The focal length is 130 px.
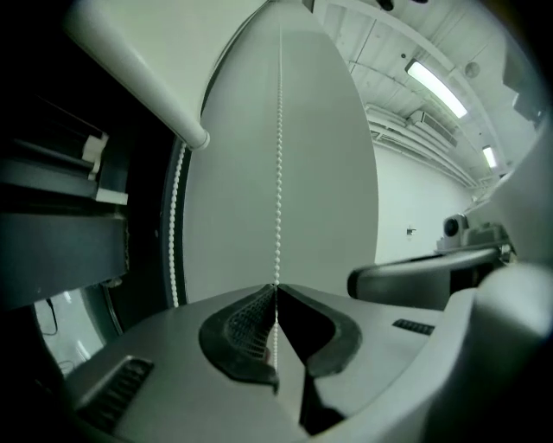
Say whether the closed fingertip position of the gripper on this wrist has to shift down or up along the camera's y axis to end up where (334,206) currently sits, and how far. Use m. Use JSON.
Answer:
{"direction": "up", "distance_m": 0.070}

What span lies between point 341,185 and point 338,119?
92 mm

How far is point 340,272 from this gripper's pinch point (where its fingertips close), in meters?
0.07

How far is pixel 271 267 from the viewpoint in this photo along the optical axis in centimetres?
13.7

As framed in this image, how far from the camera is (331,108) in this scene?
135 millimetres

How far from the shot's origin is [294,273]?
136 mm

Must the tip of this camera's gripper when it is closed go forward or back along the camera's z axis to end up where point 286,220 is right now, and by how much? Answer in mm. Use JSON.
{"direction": "forward", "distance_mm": 26}

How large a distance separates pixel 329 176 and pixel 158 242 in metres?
0.19

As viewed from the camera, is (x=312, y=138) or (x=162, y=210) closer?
(x=162, y=210)

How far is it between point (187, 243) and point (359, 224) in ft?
0.66

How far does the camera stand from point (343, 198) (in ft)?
0.44

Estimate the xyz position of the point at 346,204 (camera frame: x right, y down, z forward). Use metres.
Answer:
(0.078, -0.019, 0.134)

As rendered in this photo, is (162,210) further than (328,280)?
No

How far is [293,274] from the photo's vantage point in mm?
136

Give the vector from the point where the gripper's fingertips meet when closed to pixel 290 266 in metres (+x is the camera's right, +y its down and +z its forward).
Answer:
(0.007, -0.005, 0.026)

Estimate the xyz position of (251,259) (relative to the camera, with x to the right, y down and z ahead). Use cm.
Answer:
(-2.7, 4.1, 13.8)

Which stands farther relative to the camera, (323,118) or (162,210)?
(323,118)

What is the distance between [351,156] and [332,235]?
0.321ft

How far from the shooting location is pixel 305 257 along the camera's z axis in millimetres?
136

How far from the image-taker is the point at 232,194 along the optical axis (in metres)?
0.14

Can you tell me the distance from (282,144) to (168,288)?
204 millimetres

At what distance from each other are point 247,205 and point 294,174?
61 millimetres

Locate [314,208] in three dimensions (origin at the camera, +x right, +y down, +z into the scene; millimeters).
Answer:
(41, -14, 135)

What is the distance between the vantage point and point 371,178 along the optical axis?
13.3 centimetres

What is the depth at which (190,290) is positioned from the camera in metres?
0.14
